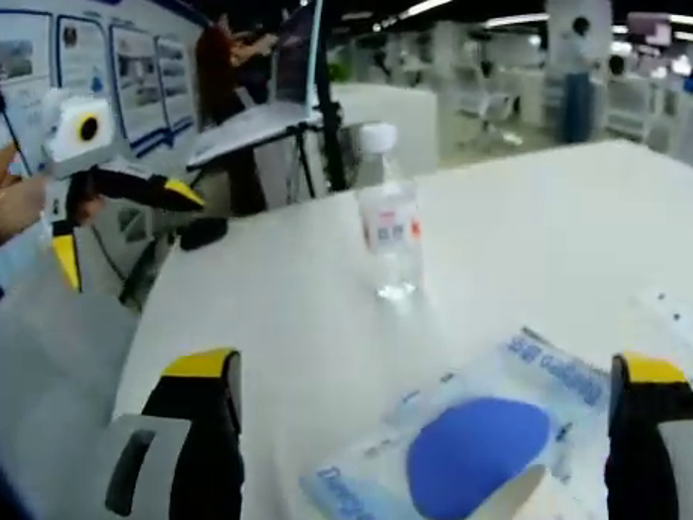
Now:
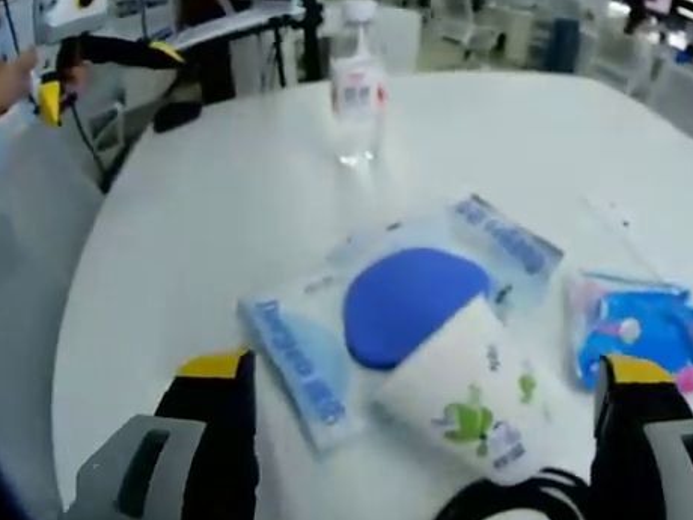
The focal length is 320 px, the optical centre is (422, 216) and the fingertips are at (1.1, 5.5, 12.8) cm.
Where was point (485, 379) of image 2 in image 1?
out of view
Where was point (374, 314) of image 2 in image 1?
[439, 475]
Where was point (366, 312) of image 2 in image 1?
[431, 474]
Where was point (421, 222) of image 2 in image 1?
[474, 367]
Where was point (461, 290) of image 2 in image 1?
[524, 438]
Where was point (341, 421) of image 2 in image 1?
out of view
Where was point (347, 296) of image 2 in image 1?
[409, 458]
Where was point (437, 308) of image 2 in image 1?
[501, 461]
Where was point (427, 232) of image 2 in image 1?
[481, 378]
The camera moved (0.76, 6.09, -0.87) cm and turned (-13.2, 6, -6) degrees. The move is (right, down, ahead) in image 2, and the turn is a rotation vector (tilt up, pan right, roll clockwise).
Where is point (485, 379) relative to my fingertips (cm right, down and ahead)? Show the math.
Same point in image 1: out of view, so can't triangulate
Depth ≈ 11.9 cm
Right of the camera ≈ 2.6 cm
Down from the camera ≈ 6.8 cm
Offset = (right, down, depth) - fingertips = (2.6, 6.8, 11.9) - (1.1, 5.5, 12.8) = (1.5, 1.3, -0.9) cm
Between the fingers? maybe
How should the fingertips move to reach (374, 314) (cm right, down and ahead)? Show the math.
Same point in image 1: (439, 475)
Lens distortion: too large to triangulate
Depth ≈ 19.5 cm
Right of the camera ≈ -3.0 cm
Down from the camera ≈ 6.2 cm
Offset = (right, down, depth) - fingertips = (-3.0, 6.2, 19.5) - (1.1, 5.5, 12.8) = (-4.1, 0.7, 6.7) cm
Between the fingers? no
